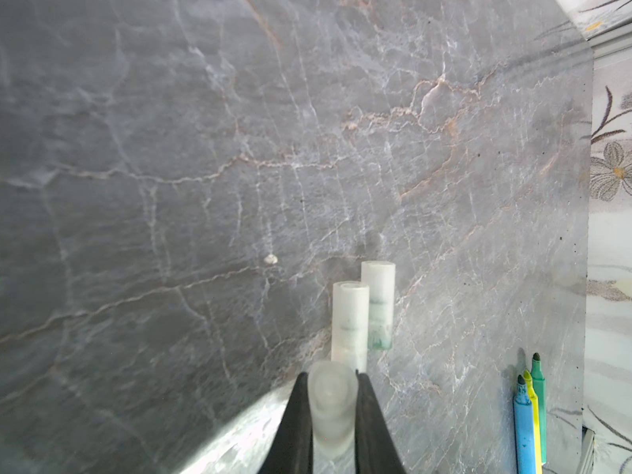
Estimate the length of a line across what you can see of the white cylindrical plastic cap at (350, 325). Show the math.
True size ≈ 1.5 cm
Edges: (331, 325), (367, 326)
Apparent size = √((367 - 331)² + (326 - 325)²) = 36 px
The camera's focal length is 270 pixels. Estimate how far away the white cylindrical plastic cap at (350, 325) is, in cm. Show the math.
Depth = focal length × true size / apparent size = 270 × 1.5 / 36 = 11.2 cm
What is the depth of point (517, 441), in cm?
26.8
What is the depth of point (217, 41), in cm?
8.3
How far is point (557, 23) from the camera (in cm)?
29.9
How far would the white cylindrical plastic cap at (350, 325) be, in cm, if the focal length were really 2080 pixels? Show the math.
Depth = focal length × true size / apparent size = 2080 × 1.5 / 36 = 86.7 cm
